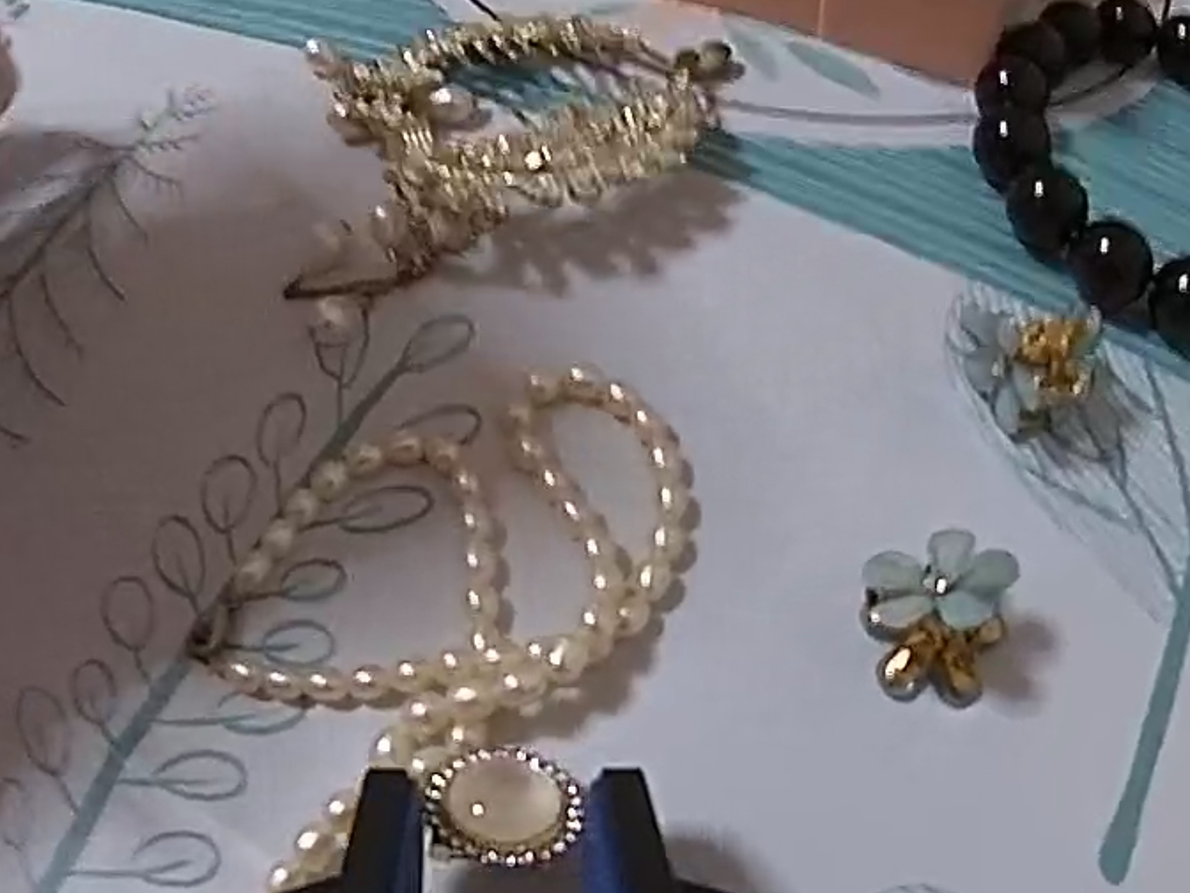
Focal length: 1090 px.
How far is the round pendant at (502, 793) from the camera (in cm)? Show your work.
Real size ≈ 1.5 cm
Opposite edges: (502, 748), (502, 867)
Apparent size = 867 - 748 = 119 px
Distance = focal length × real size / apparent size = 1090 × 1.5 / 119 = 13.7 cm
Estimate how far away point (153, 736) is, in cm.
15.1
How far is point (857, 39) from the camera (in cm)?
19.8
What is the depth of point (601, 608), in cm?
15.0
